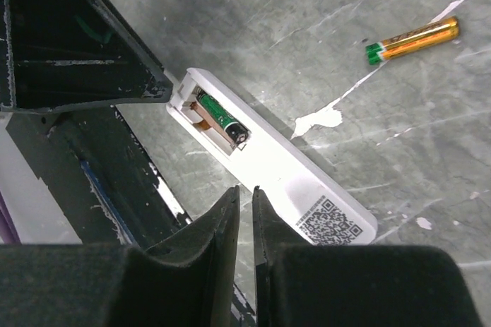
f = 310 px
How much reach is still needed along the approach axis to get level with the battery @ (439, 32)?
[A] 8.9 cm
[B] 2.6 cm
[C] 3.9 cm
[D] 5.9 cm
D
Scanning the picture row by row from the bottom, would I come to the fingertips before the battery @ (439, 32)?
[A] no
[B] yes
B
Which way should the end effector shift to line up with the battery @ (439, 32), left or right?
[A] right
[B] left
A
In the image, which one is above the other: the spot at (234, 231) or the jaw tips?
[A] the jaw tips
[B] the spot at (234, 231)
A
